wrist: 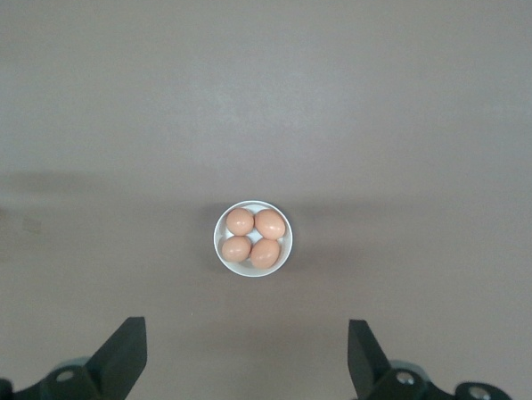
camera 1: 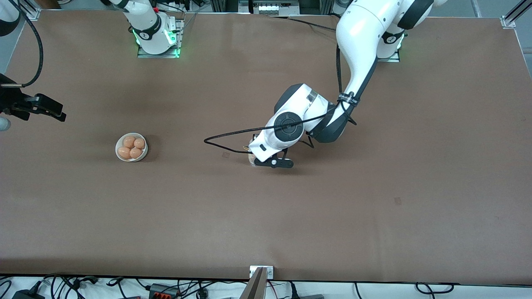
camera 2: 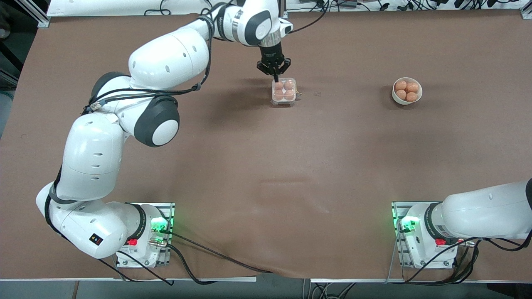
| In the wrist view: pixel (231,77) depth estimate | 0.53 meters |
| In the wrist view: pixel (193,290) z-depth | 0.59 meters |
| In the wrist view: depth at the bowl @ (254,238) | 0.55 meters |
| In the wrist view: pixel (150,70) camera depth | 0.54 meters |
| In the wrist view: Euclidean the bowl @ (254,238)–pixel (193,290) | 0.14 meters |
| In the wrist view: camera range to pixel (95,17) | 0.53 meters |
